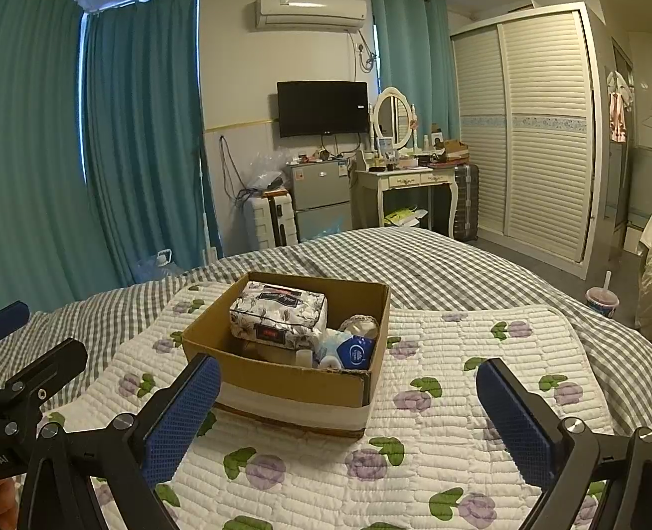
Operator: Compute the depth of the grey checked bedspread seen at (475, 272) in camera coordinates. Report lengths in feet. Roughly is fine.
Robot: 2 feet
Operator: I need the actual distance from the blue-and-white soft pack seen at (351, 352) to the wardrobe seen at (525, 133), not the on-screen one. Report lengths in feet. Roughly is fine.
Robot: 8 feet
Operator: Need depth of the small fridge seen at (321, 198) from the camera. Report lengths in feet. Roughly is fine.
Robot: 7 feet
Operator: Where along the depth axis is the dressing table seen at (410, 183), counting from the camera? Report lengths in feet. Roughly is fine.
Robot: 7 feet
